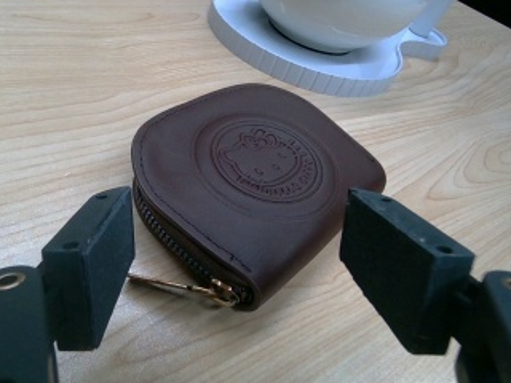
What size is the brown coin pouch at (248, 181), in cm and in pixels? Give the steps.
Physical size: about 8.6 cm
Edge pixels: (176, 107), (317, 251)
Size in the image = sqrt((317 - 176)^2 + (251 - 107)^2) = 202 px
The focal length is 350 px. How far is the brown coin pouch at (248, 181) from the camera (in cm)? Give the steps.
Distance = focal length * physical size / size in the image = 350 * 8.6 / 202 = 14.9 cm
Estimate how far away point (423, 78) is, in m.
0.31
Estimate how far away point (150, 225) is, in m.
0.14
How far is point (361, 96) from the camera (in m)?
0.26
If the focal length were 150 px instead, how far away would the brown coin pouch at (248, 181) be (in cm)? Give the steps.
Distance = focal length * physical size / size in the image = 150 * 8.6 / 202 = 6.4 cm
